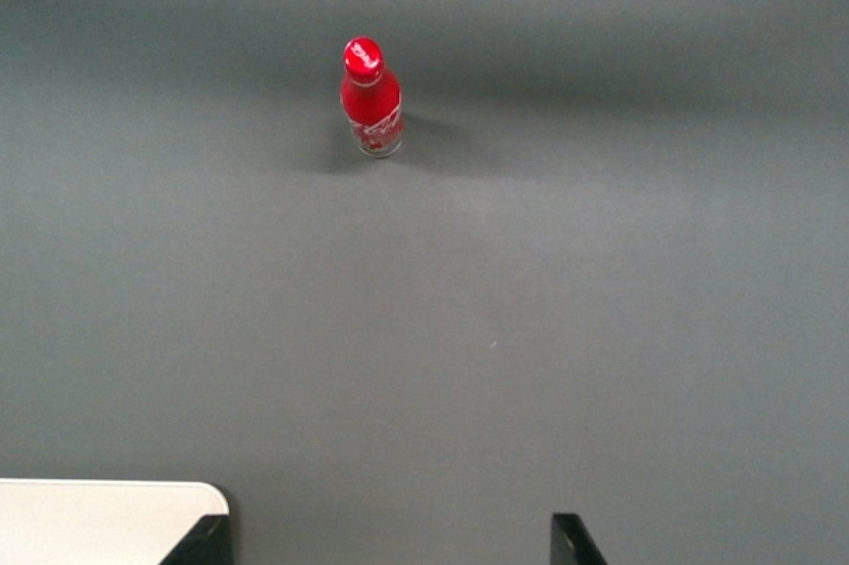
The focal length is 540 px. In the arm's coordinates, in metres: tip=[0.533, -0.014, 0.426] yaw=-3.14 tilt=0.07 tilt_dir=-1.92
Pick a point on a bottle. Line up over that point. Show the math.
Bottle: pixel (371, 90)
Going straight down, the gripper lands at: (403, 364)
Offset right in the image ≈ -0.018 m
Offset up in the image ≈ 0.235 m
Image right, in the arm's axes = (cos(yaw), sin(yaw)) = (cos(-3.14), sin(-3.14)) = (-1.000, -0.002)
Image up, in the arm's axes = (-sin(yaw), cos(yaw)) = (0.002, -1.000)
Move = offset right · image right + offset up · image up = -0.018 · (-1.000, -0.002) + 0.235 · (0.002, -1.000) = (0.018, -0.235) m
Goal = tip + move = (0.533, -0.014) + (0.018, -0.235) = (0.551, -0.249) m
Length of the move = √(0.018² + (-0.235)²) = 0.236 m
Lined up before the move (within 0.02 m)? 0.236 ≥ 0.02, so no
